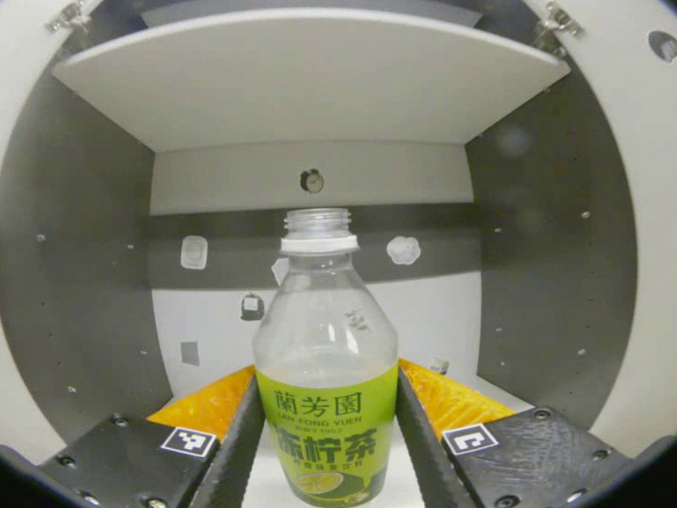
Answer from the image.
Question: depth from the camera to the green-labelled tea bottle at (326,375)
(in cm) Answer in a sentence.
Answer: The distance from the camera to the green-labelled tea bottle at (326,375) is 9.2 centimetres.

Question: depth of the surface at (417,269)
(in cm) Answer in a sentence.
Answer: The distance from the camera to the surface at (417,269) is 39.2 centimetres.

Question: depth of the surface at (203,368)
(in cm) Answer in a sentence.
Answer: The distance from the camera to the surface at (203,368) is 35.3 centimetres.

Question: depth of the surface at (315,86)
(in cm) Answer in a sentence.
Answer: The distance from the camera to the surface at (315,86) is 24.1 centimetres.

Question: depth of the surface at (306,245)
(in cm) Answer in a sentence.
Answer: The distance from the camera to the surface at (306,245) is 10.3 centimetres.

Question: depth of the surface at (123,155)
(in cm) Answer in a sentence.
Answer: The distance from the camera to the surface at (123,155) is 26.3 centimetres.

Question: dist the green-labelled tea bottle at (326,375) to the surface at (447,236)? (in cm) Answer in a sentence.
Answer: The real-world distance between the green-labelled tea bottle at (326,375) and the surface at (447,236) is approximately 35.4 centimetres.

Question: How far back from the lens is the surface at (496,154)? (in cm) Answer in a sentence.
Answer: The z-distance from the camera to the surface at (496,154) is 32.9 centimetres.

